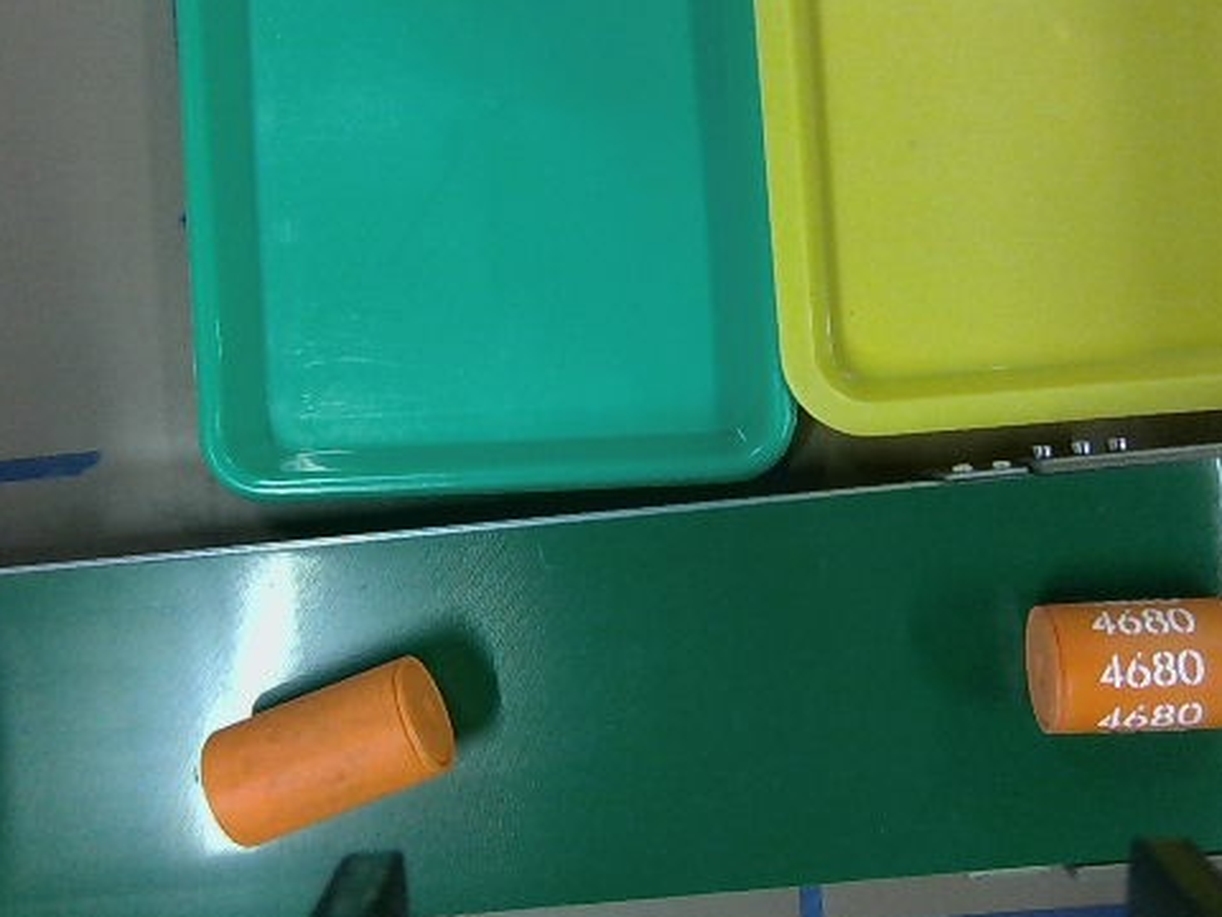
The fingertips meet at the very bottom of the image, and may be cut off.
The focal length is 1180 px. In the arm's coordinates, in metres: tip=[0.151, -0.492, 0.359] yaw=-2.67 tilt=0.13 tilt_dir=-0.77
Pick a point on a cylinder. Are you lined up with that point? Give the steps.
Cylinder: pixel (1151, 663)
Going straight down, the gripper lands at: (739, 619)
Offset right in the picture ≈ 0.150 m
Offset up in the picture ≈ -0.015 m
Picture right, in the arm's axes = (cos(yaw), sin(yaw)) = (cos(-2.67), sin(-2.67)) = (-0.891, -0.454)
Picture up, in the arm's axes = (-sin(yaw), cos(yaw)) = (0.454, -0.891)
Move = offset right * picture right + offset up * picture up = 0.150 * (-0.891, -0.454) + (-0.015) * (0.454, -0.891) = (-0.140, -0.055) m
Goal = tip + move = (0.151, -0.492) + (-0.140, -0.055) = (0.011, -0.547) m
Length of the move = sqrt((-0.140)^2 + (-0.055)^2) = 0.150 m
Lined up (within 0.02 m)? 0.150 >= 0.02, so no
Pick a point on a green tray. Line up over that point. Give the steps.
Green tray: pixel (477, 210)
Going straight down, the gripper lands at: (739, 619)
Offset right in the picture ≈ -0.113 m
Offset up in the picture ≈ 0.174 m
Picture right, in the arm's axes = (cos(yaw), sin(yaw)) = (cos(-2.67), sin(-2.67)) = (-0.891, -0.454)
Picture up, in the arm's axes = (-sin(yaw), cos(yaw)) = (0.454, -0.891)
Move = offset right * picture right + offset up * picture up = -0.113 * (-0.891, -0.454) + 0.174 * (0.454, -0.891) = (0.180, -0.104) m
Goal = tip + move = (0.151, -0.492) + (0.180, -0.104) = (0.331, -0.596) m
Length of the move = sqrt(0.180^2 + (-0.104)^2) = 0.208 m
Lined up to begin with (within 0.02 m)? 0.208 >= 0.02, so no
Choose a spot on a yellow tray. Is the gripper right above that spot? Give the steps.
Yellow tray: pixel (1093, 128)
Going straight down, the gripper lands at: (739, 619)
Offset right in the picture ≈ 0.157 m
Offset up in the picture ≈ 0.205 m
Picture right, in the arm's axes = (cos(yaw), sin(yaw)) = (cos(-2.67), sin(-2.67)) = (-0.891, -0.454)
Picture up, in the arm's axes = (-sin(yaw), cos(yaw)) = (0.454, -0.891)
Move = offset right * picture right + offset up * picture up = 0.157 * (-0.891, -0.454) + 0.205 * (0.454, -0.891) = (-0.047, -0.254) m
Goal = tip + move = (0.151, -0.492) + (-0.047, -0.254) = (0.104, -0.746) m
Length of the move = sqrt((-0.047)^2 + (-0.254)^2) = 0.258 m
Lined up (within 0.02 m)? 0.258 >= 0.02, so no
